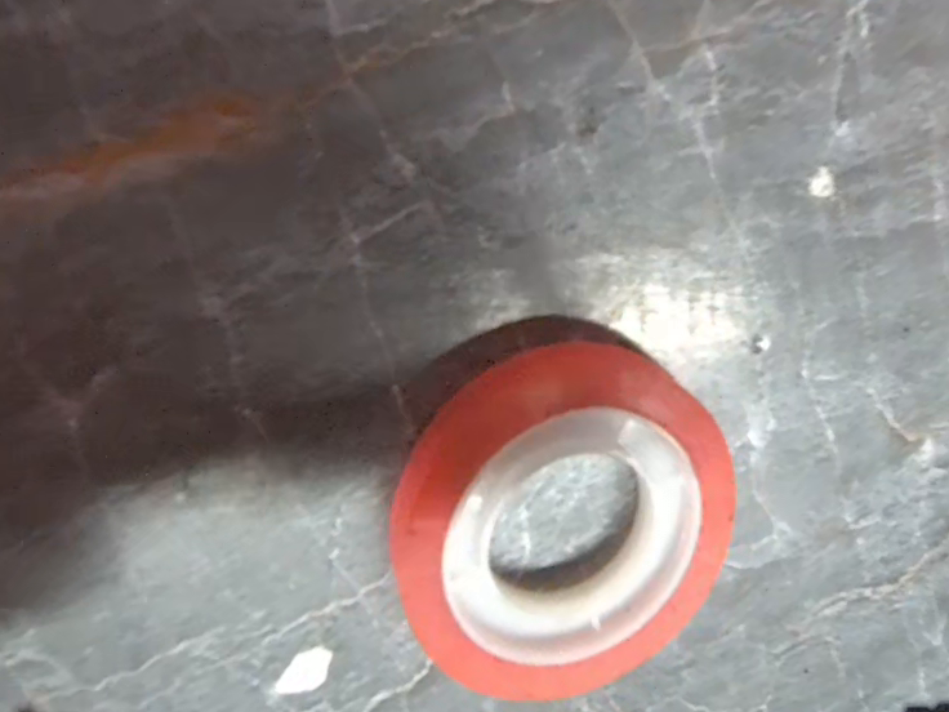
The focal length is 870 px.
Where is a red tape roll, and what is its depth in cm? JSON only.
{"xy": [558, 404], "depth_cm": 11.8}
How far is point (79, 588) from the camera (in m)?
0.11
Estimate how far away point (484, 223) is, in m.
0.12
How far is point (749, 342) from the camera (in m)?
0.13
